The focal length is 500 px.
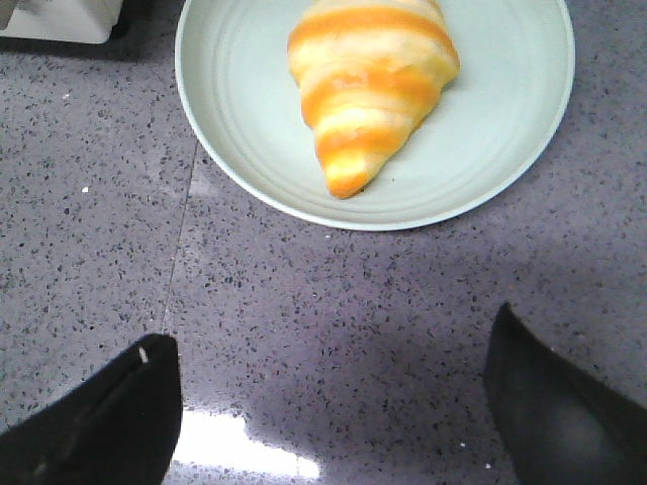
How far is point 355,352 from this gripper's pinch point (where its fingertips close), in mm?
124

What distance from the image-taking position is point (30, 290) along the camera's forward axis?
252 mm

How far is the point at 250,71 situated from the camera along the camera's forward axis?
0.902ft

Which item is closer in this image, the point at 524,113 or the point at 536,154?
the point at 536,154

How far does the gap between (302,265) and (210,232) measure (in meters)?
0.051

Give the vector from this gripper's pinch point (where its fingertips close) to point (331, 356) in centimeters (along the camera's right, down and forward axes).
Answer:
(0.2, 2.8, 12.0)

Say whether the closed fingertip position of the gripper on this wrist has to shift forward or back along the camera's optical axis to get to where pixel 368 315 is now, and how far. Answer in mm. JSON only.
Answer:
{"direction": "forward", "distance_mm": 125}

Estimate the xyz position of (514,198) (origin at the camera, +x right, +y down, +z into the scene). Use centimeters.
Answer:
(9.8, -1.6, 25.4)

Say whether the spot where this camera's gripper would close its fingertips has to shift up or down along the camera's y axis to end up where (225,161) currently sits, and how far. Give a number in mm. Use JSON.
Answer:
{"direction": "up", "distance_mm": 65}

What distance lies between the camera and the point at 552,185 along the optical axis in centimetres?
25.5

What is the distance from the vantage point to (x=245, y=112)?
0.267 metres

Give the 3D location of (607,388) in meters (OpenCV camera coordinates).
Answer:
(0.048, 0.027, 0.085)

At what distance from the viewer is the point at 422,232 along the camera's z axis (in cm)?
25.1

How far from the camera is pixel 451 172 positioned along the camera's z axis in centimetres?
25.1

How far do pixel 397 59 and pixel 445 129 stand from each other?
53 millimetres

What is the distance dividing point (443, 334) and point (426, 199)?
0.066 metres

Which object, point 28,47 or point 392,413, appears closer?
point 392,413

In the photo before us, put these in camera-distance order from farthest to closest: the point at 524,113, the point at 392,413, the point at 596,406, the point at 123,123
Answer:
1. the point at 123,123
2. the point at 524,113
3. the point at 392,413
4. the point at 596,406

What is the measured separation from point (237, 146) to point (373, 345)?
0.121 meters

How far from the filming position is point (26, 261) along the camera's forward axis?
25.7 cm

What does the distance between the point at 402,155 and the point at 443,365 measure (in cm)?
10.6

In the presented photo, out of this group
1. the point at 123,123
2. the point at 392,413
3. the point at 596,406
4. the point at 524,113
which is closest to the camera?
the point at 596,406

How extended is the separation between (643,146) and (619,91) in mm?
33

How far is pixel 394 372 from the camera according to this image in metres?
0.233

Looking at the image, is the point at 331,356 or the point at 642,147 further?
the point at 642,147

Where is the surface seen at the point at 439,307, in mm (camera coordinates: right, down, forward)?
(57, 37, 240)

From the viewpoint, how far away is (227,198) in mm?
261
